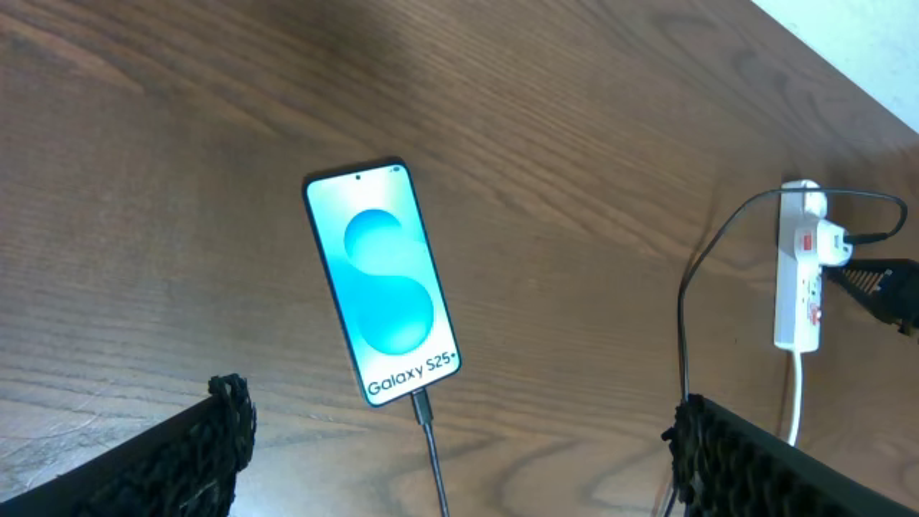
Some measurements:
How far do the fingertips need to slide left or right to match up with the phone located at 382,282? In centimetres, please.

left 5.4 cm

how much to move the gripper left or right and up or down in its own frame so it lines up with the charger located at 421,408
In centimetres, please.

left 2.9 cm; down 16.8 cm

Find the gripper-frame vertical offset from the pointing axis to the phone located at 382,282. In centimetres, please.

down 8.0 cm

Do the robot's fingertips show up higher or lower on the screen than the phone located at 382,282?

lower

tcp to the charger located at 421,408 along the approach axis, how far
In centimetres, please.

~17.9 cm

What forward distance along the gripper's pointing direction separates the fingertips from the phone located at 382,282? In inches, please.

~8.1 in

